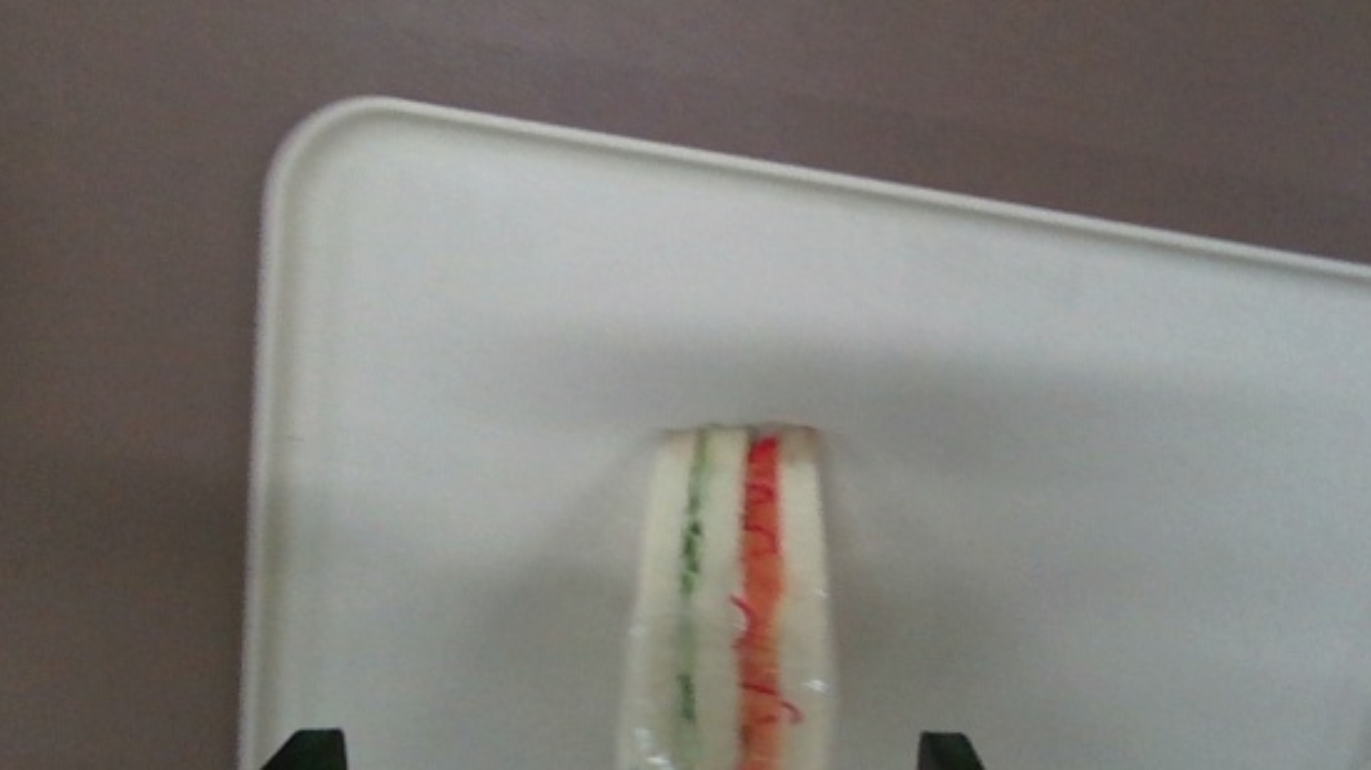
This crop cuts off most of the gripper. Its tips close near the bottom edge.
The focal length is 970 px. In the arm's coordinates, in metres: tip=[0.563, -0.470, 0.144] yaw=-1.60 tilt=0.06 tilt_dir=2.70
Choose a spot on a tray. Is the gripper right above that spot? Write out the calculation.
Tray: at (1167, 519)
Going straight down, the gripper lands at: (672, 556)
Error right in the image ≈ 0.151 m
Error up in the image ≈ -0.007 m (as if seen from straight overhead; perspective puts the point's pixel above the landing spot)
Image right, in the arm's axes = (cos(yaw), sin(yaw)) = (cos(-1.60), sin(-1.60)) = (-0.029, -1.000)
Image up, in the arm's axes = (-sin(yaw), cos(yaw)) = (1.000, -0.029)
Move = error right · image right + error up · image up = 0.151 · (-0.029, -1.000) + (-0.007) · (1.000, -0.029) = (-0.011, -0.151) m
Goal = tip + move = (0.563, -0.470) + (-0.011, -0.151) = (0.552, -0.621) m
Length of the move = √((-0.011)² + (-0.151)²) = 0.151 m
Lined up (within 0.02 m)? 0.151 ≥ 0.02, so no
